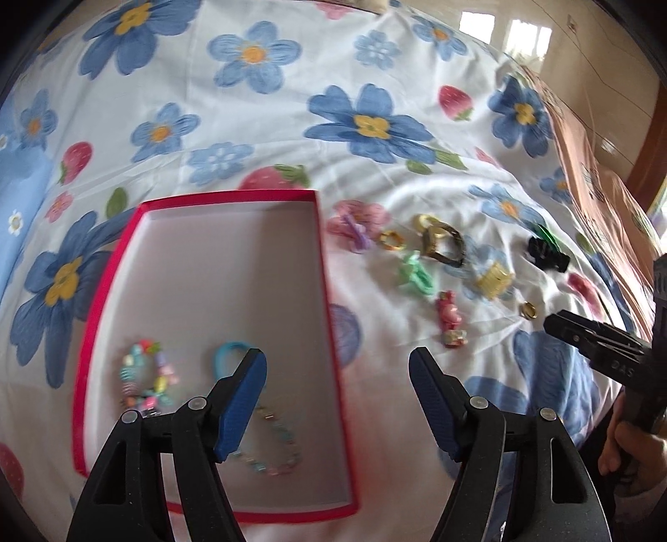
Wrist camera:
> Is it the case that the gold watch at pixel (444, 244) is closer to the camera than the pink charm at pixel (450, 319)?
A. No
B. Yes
A
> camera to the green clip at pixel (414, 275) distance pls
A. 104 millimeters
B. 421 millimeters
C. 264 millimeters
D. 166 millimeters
C
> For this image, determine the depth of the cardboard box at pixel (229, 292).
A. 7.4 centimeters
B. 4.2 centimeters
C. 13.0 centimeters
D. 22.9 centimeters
D
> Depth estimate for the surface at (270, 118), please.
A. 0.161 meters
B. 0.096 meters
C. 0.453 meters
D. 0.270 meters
C
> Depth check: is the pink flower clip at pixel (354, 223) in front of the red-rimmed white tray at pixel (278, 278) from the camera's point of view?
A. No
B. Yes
A
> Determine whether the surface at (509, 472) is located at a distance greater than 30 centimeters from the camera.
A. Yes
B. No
B
